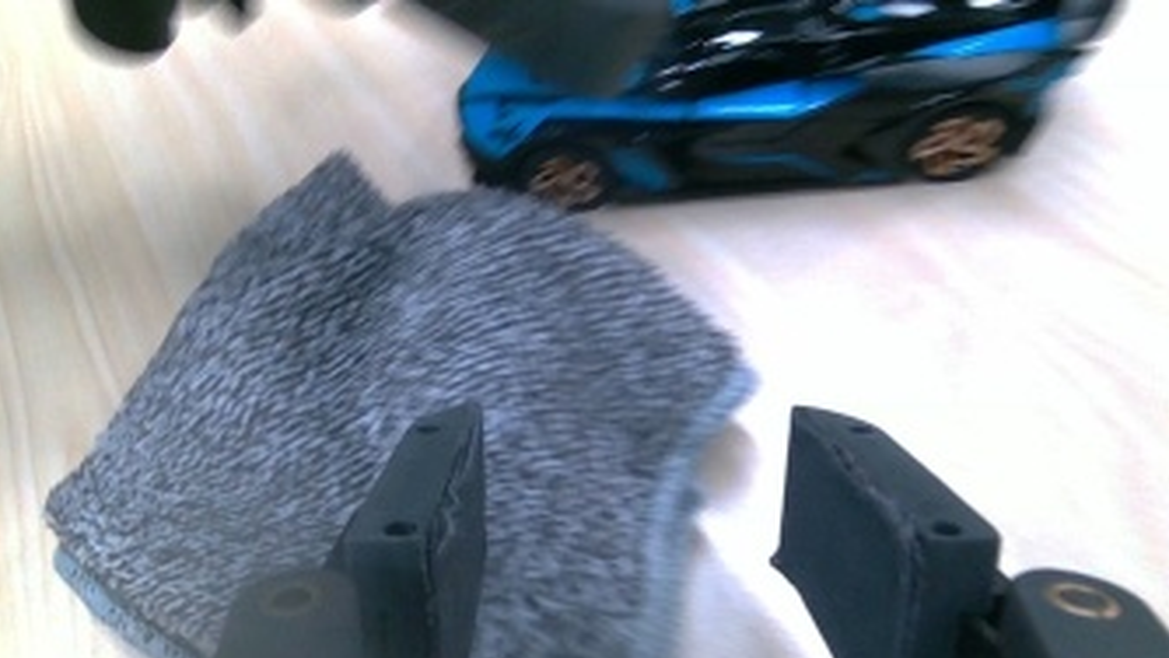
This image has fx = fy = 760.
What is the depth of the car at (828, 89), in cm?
17.2
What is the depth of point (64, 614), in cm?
17.3
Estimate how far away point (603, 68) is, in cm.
11.9
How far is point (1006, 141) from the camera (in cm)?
16.8
